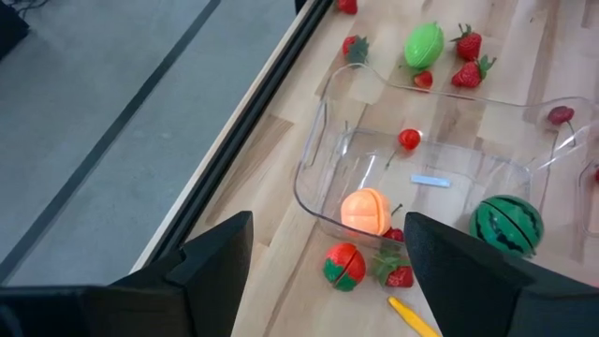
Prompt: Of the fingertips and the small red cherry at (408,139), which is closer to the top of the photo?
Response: The small red cherry at (408,139).

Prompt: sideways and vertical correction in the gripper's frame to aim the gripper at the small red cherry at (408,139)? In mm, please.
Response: Right: 119 mm / down: 33 mm.

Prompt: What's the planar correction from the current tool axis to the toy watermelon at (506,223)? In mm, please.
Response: Right: 180 mm / down: 85 mm.

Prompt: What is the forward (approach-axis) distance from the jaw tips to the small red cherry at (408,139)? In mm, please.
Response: 266 mm.

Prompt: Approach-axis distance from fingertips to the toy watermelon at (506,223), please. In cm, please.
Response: 15.1 cm.

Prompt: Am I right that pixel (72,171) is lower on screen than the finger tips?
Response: No.

